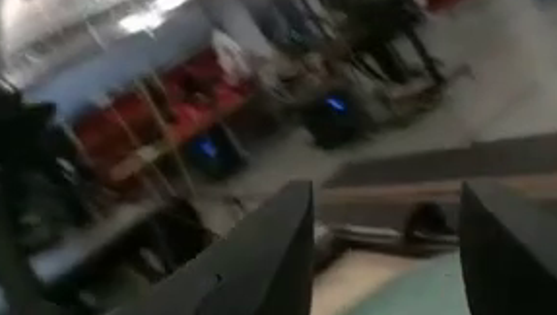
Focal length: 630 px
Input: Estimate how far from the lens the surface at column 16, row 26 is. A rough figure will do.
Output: Approximately 477 cm
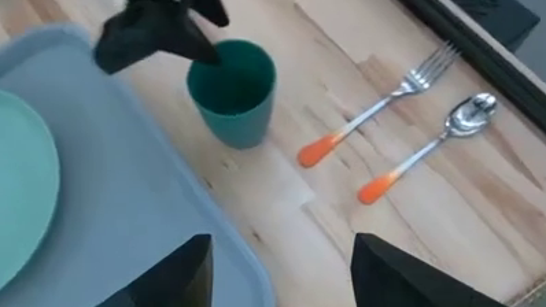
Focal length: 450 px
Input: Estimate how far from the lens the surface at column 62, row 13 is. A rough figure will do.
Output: Approximately 56 cm
